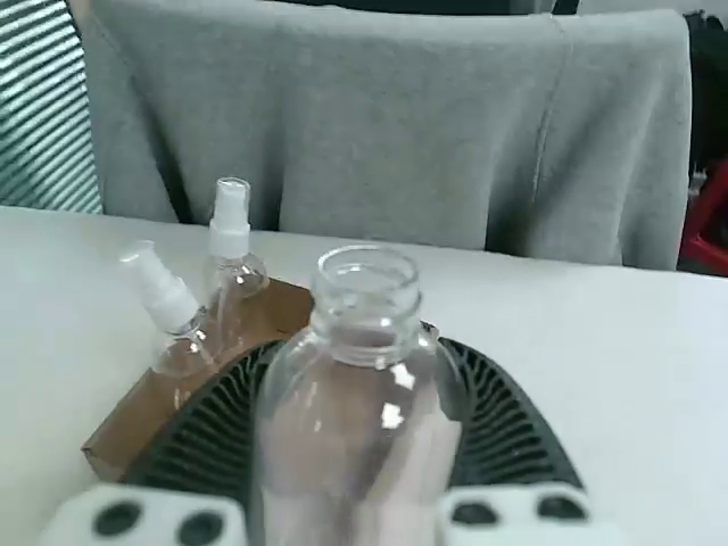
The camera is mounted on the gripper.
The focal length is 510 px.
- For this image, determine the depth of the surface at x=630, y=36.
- 37.1 centimeters
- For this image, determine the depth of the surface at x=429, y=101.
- 40.7 centimeters
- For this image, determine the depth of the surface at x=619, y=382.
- 38.0 centimeters
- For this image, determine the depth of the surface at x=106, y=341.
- 39.1 centimeters
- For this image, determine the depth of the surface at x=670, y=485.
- 32.2 centimeters
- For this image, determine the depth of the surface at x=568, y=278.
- 46.3 centimeters
